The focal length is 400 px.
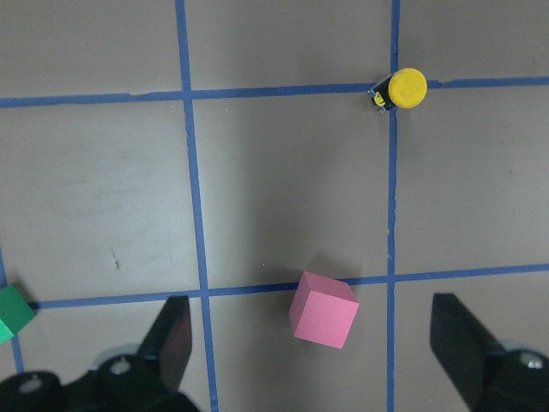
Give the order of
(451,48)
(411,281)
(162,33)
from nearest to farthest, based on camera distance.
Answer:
(162,33)
(451,48)
(411,281)

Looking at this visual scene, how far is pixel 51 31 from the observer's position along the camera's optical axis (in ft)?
1.40

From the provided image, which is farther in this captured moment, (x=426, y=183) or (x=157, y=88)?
(x=426, y=183)

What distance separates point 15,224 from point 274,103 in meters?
0.33

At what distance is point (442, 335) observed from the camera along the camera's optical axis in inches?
5.27

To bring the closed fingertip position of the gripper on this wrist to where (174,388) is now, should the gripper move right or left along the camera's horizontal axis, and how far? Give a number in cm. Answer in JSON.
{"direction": "left", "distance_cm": 4.3}

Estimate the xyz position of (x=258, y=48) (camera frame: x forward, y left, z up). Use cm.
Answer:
(44.8, 2.5, 17.4)

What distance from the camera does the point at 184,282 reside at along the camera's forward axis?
49.6 centimetres

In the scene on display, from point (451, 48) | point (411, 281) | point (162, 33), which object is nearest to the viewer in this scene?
point (162, 33)

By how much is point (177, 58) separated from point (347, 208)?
0.857 ft

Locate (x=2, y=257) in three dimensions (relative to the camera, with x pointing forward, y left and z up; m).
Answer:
(0.472, 0.330, -0.063)

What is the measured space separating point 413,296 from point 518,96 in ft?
0.91

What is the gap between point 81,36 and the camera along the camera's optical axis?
431mm

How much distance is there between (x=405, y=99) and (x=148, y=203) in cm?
30.8

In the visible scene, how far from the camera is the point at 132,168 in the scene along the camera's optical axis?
0.46 metres

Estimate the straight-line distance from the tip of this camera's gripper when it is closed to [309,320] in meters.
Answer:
0.31

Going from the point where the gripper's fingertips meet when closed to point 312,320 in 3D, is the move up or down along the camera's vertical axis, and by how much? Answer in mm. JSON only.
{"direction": "down", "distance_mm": 92}

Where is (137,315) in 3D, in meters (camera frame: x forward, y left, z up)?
(0.499, 0.179, -0.138)

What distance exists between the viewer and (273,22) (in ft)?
1.46

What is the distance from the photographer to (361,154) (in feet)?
1.58

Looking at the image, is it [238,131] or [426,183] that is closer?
[238,131]

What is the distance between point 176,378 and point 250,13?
1.349ft

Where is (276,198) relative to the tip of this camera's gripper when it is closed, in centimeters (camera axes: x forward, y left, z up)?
(32.5, 1.7, 4.6)

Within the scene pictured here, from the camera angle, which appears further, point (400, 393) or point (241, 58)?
point (400, 393)

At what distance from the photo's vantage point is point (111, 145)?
1.498 feet

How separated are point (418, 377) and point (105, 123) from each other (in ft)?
1.69

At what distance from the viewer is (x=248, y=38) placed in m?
0.45
